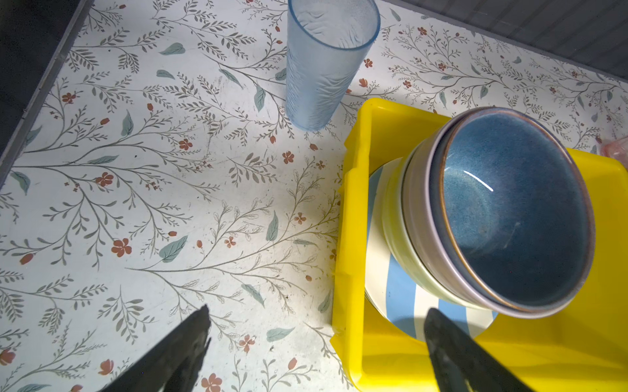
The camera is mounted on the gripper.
The dark blue bowl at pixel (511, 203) or the blue-white striped plate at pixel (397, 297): which one is nearer the fingertips? Answer: The blue-white striped plate.
